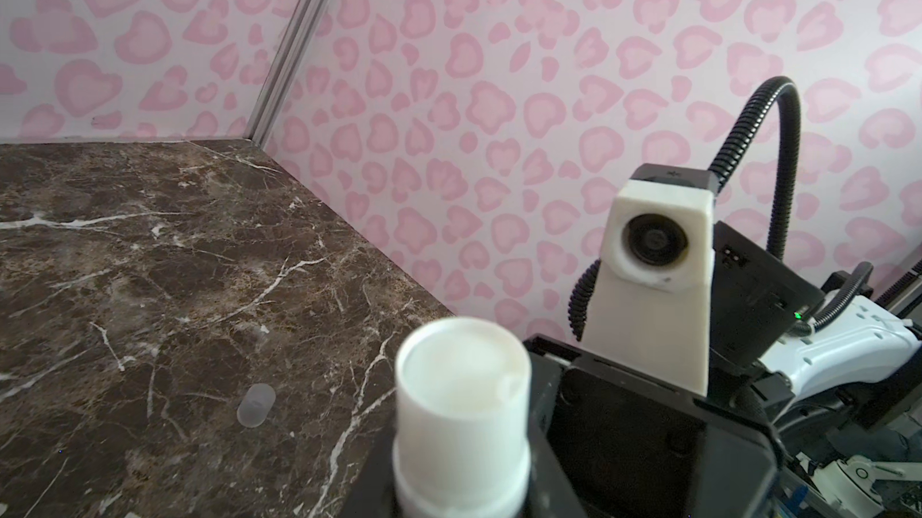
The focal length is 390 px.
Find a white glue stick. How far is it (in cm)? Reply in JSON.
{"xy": [461, 403], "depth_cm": 6.0}
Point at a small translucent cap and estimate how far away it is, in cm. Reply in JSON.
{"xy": [256, 404], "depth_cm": 34.1}
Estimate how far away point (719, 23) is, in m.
0.575
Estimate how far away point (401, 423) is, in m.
0.063
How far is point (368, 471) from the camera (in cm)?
7.2
